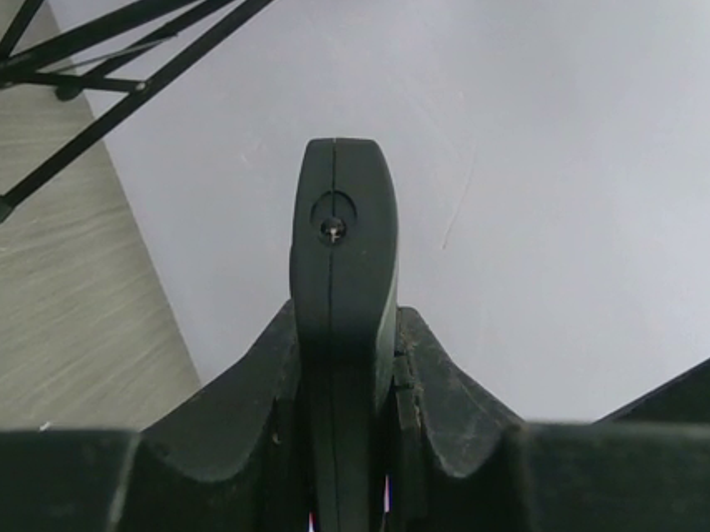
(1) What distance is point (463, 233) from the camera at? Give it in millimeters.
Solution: Approximately 798 millimeters.
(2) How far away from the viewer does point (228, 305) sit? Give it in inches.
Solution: Approximately 32.9 inches.
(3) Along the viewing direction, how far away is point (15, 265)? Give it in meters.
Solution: Approximately 0.574 meters.
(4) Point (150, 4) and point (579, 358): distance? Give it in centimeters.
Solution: Approximately 57.8 centimeters.
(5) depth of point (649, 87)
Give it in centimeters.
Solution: Approximately 74.9 centimeters.
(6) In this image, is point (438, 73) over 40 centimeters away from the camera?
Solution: Yes.
